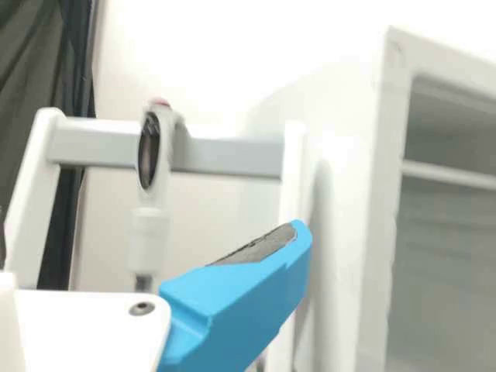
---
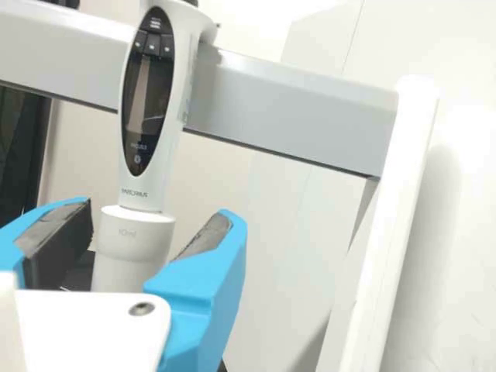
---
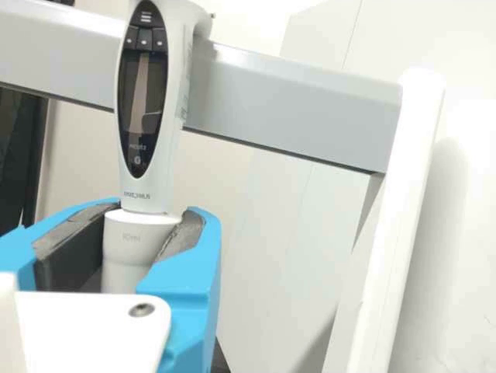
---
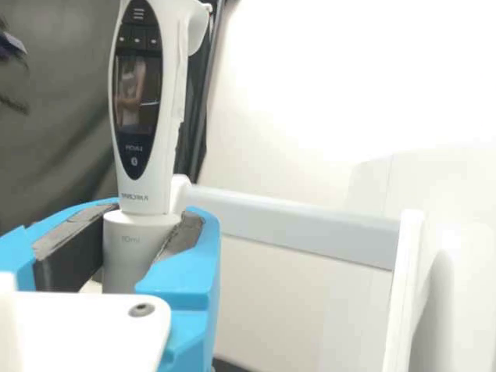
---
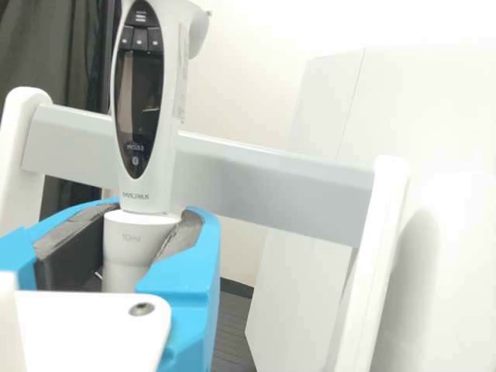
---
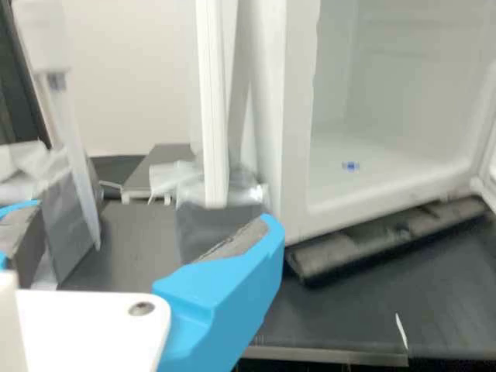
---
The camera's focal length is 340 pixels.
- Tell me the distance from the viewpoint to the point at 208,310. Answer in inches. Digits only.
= 2.8
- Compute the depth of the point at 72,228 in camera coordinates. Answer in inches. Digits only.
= 15.4
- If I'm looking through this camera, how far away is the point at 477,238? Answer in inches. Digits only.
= 17.6
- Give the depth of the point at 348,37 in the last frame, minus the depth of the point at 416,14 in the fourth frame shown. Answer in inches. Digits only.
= -11.6
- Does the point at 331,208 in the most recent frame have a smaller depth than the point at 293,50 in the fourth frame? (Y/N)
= Y
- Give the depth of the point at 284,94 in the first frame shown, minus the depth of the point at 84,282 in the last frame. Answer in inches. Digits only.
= 3.5
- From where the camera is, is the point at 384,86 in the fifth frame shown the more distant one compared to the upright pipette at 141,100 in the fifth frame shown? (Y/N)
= Y
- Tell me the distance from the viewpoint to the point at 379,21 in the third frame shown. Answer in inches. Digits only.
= 11.2
